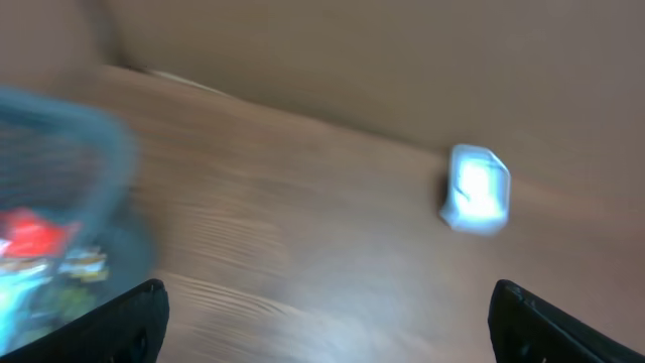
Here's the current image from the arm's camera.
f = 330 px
If I'm looking through this camera, how far away is the point at (291, 224)?
1) 11.5 in
2) 23.2 in

2)

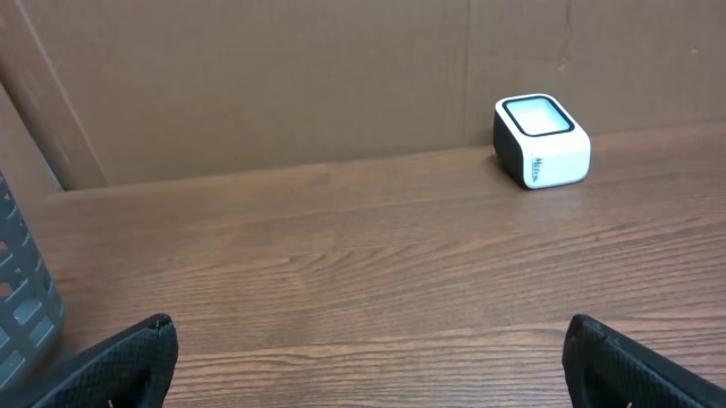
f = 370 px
If I'm looking through this camera, how far away is the point at (219, 224)?
1) 38.4 in
2) 19.4 in

2)

